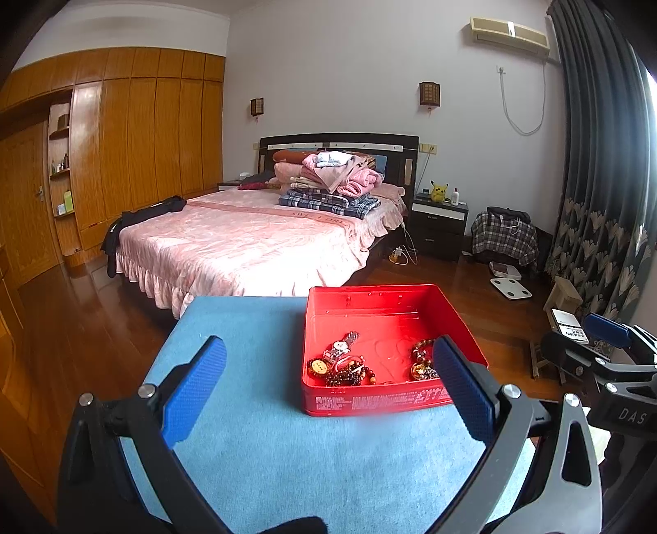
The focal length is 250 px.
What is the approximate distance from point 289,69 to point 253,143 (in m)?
1.113

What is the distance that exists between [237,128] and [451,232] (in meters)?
3.054

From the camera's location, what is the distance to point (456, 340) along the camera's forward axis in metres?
0.358

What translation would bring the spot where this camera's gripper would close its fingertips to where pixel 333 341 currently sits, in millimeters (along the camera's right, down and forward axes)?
(6, 89, 291)

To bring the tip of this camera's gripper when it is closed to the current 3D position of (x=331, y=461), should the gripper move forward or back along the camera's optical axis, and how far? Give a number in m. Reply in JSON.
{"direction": "forward", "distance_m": 0.098}

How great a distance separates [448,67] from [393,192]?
56.52 inches

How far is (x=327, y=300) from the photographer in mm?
467

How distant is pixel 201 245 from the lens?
0.924 meters

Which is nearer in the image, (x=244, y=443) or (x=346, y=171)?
(x=244, y=443)

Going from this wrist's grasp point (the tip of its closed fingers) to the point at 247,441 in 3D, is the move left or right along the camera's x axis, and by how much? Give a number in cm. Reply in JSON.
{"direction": "left", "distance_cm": 10.0}

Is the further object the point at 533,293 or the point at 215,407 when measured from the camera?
the point at 533,293

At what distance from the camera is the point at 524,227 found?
1649 mm

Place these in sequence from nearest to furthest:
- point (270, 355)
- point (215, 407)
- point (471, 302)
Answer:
point (215, 407)
point (270, 355)
point (471, 302)

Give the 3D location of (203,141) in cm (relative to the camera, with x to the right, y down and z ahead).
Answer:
(-178.5, -181.4, 290.5)

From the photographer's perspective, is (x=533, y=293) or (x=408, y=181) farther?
(x=408, y=181)

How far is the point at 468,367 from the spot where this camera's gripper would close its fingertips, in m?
0.073

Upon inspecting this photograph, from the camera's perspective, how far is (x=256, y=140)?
9.589ft

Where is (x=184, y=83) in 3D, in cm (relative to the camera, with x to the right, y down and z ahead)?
(-192.9, -248.0, 224.4)

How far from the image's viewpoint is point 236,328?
439 millimetres

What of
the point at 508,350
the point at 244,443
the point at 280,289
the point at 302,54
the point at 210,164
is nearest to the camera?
the point at 244,443

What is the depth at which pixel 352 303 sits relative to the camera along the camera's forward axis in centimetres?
47.2

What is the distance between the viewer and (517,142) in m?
1.601

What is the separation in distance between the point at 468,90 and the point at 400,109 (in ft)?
2.343

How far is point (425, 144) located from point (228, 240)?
2003mm

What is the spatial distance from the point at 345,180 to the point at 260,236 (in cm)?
61.6

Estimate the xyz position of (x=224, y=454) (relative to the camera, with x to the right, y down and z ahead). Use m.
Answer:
(-0.125, 0.220, 0.221)

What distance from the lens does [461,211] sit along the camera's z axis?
5.848 ft
